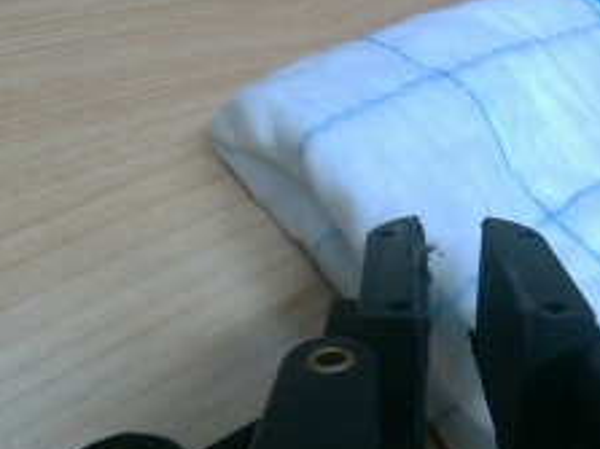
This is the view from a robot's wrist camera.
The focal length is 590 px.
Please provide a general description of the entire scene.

A folded white cloth with blue lines lies on a light wood-grain surface. The black jaws of a gripper extend into view from the bottom of the picture, open and positioned over the cloth.

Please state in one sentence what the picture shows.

The picture shows an open black gripper in front of a folded white cloth with blue lines, which rests on a light wooden surface.

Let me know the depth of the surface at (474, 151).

Around 13.1 cm.

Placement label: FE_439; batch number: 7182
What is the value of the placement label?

FE_439

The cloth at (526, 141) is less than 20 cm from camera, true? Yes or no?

yes

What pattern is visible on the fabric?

Crossing blue lines on white

